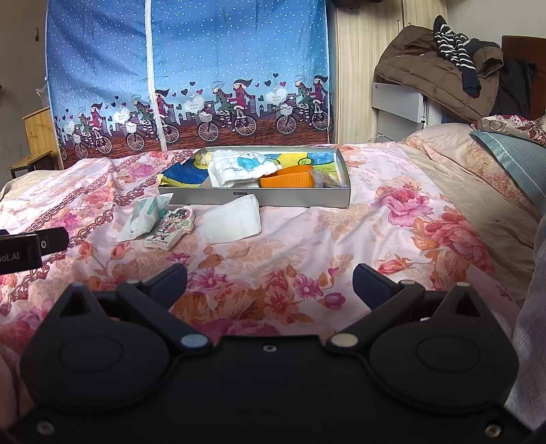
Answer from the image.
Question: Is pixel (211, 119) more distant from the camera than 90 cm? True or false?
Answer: True.

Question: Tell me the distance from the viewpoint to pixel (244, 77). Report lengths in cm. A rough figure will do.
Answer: Around 101 cm.

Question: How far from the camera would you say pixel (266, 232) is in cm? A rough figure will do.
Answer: Around 36 cm.

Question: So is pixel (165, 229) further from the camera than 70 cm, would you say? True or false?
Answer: False.

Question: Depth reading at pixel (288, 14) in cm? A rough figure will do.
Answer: Around 88 cm.

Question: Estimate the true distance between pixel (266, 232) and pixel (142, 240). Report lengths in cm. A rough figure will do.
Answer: Around 19 cm.

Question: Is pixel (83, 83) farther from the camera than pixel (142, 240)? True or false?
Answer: True.

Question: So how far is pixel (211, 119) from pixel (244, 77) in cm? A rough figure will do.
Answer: Around 24 cm.

